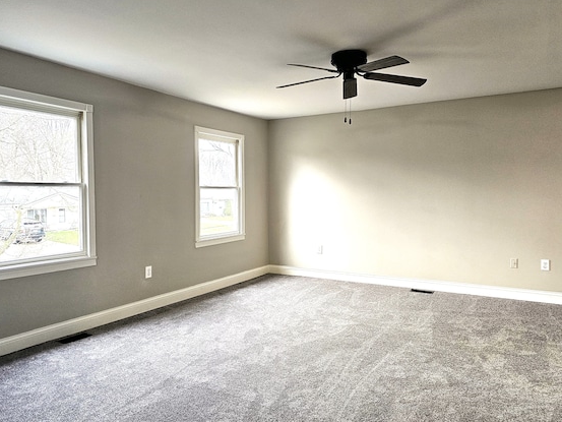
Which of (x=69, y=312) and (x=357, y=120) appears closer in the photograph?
(x=69, y=312)

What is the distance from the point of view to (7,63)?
128 inches

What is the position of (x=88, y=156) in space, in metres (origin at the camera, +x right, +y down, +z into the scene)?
(-1.80, -0.51, 3.86)

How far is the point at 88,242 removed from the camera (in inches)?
153

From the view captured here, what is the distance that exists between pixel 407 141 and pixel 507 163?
123cm

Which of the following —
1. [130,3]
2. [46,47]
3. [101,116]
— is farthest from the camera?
[101,116]

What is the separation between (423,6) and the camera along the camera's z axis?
2.51 meters

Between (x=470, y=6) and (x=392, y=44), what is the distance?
0.72m

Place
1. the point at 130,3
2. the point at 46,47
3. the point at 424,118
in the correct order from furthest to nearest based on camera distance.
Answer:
1. the point at 424,118
2. the point at 46,47
3. the point at 130,3

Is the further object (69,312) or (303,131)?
(303,131)

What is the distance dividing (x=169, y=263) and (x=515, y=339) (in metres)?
3.59

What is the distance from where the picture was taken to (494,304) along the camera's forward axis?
4578mm

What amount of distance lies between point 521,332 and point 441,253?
168 centimetres

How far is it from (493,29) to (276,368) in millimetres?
2864

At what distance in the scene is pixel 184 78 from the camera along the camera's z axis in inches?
161

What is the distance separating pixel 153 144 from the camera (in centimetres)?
456

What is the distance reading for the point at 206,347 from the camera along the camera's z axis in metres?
3.38

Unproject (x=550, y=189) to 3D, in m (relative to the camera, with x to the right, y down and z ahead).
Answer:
(3.07, -0.24, 4.63)

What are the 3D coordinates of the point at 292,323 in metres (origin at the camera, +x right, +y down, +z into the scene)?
(0.11, 1.09, 3.96)

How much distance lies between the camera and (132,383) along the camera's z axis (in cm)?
274

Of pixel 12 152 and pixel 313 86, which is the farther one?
pixel 313 86

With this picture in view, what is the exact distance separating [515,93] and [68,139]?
486 centimetres

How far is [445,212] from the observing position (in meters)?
5.23
